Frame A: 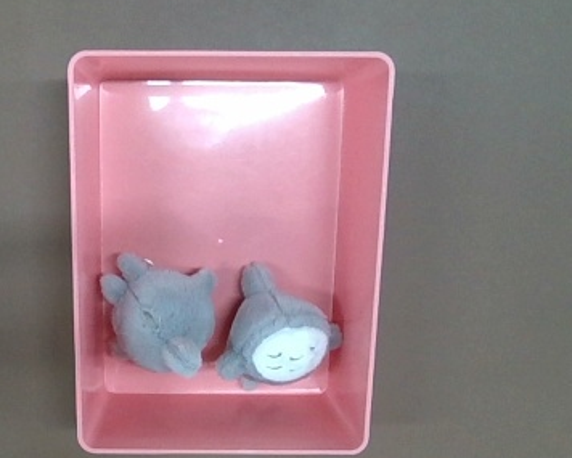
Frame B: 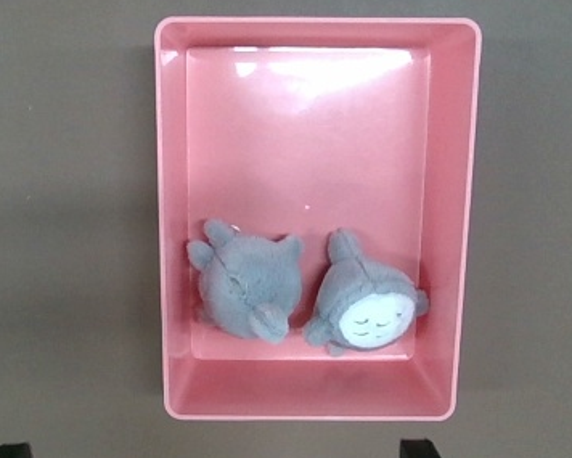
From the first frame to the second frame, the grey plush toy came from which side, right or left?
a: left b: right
a: left
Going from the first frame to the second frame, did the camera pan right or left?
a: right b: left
b: left
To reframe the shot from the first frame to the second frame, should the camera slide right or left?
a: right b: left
b: left
